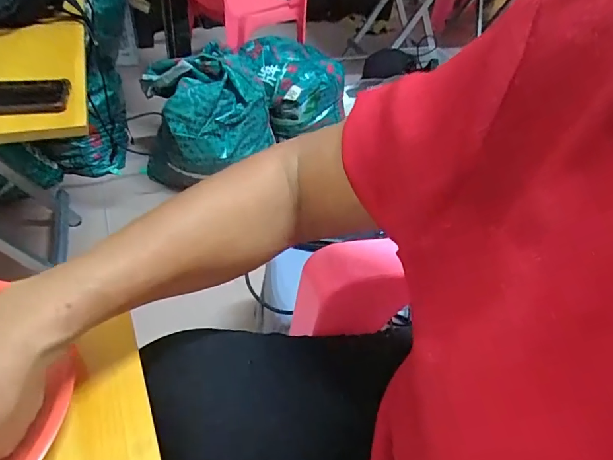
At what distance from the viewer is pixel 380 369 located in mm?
397

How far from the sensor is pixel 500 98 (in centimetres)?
20.7

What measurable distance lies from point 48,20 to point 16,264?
43.3cm

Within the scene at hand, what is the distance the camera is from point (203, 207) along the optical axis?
28.8 cm

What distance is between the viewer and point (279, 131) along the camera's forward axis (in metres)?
1.26

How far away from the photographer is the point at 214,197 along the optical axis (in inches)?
11.47

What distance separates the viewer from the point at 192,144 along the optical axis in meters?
1.03

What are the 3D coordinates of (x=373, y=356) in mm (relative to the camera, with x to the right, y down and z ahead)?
(60, 115, 402)

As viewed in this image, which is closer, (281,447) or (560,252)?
(560,252)

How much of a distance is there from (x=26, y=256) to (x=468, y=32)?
2008mm

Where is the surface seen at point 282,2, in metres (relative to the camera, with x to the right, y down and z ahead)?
(-0.081, -0.748, 1.445)

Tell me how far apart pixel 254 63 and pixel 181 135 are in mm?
335

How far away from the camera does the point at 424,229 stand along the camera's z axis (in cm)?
24.7

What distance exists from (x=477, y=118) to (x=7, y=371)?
0.852 ft

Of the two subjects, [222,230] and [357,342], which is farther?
[357,342]

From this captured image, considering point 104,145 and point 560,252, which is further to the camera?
point 104,145

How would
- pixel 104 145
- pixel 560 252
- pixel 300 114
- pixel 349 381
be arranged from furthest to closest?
pixel 300 114
pixel 104 145
pixel 349 381
pixel 560 252

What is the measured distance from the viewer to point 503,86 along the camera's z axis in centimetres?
20.5

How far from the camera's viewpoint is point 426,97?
24.3 centimetres

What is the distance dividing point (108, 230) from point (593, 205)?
1072 mm

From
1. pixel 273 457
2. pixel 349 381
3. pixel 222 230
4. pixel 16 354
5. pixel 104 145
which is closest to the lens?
pixel 16 354

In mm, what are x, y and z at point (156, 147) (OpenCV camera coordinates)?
(-358, -197, 1024)

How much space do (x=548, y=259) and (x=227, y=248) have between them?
0.603 ft
